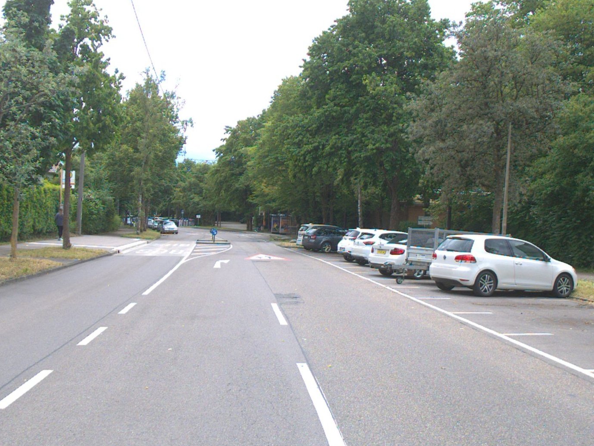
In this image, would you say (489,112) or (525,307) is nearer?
(525,307)

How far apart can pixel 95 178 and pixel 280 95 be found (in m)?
19.0

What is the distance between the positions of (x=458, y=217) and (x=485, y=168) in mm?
21418

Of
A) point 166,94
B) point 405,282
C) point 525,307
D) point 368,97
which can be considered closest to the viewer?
point 525,307

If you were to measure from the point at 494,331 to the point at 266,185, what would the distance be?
6761 cm

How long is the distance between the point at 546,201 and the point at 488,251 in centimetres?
1572

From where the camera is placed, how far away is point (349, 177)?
45.7 meters

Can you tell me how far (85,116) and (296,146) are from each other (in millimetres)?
13128

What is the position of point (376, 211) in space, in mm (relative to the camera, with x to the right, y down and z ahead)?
(8089, -1113, 70951)

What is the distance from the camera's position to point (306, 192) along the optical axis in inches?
2740

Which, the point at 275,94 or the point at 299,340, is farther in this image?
the point at 275,94

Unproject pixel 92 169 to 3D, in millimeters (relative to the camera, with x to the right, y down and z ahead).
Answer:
(-18478, -4564, 62355)

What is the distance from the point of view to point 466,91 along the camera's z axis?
26.4 meters

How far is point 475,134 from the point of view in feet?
80.8

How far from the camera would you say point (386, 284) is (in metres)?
19.2

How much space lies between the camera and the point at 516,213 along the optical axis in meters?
34.7

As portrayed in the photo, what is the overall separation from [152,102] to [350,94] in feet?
89.6

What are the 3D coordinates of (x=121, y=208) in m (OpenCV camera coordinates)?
(-19.54, -1.54, 76.91)

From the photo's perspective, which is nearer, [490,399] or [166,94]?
[490,399]

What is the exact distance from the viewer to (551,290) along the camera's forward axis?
17.7 m

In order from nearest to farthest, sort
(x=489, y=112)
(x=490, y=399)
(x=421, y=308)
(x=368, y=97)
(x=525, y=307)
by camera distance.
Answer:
(x=490, y=399) < (x=421, y=308) < (x=525, y=307) < (x=489, y=112) < (x=368, y=97)

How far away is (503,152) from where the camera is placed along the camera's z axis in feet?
95.9

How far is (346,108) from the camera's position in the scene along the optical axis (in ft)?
138
